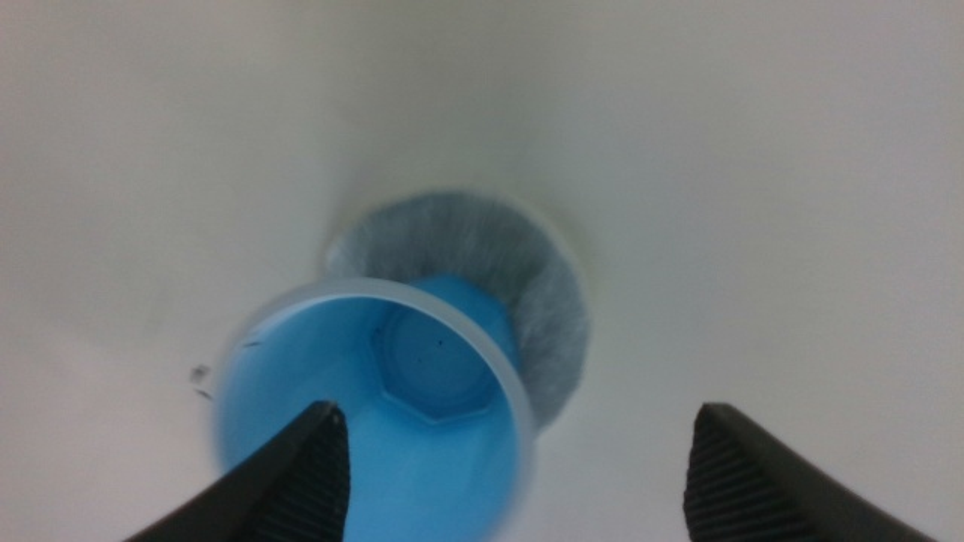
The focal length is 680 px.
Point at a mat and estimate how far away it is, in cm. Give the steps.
Position in the image: (530, 286)
Endpoints: (377, 209), (583, 361)
Size in pixels = √((583 − 377)² + (361 − 209)²) = 256 px
Real size ≈ 7.8 cm
Depth = focal length × real size ÷ size in pixels = 680 × 7.8 ÷ 256 = 20.7 cm
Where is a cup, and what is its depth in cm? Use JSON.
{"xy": [377, 395], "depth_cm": 21.7}
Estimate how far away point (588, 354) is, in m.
0.21
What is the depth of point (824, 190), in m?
0.19
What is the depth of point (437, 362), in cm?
21.4
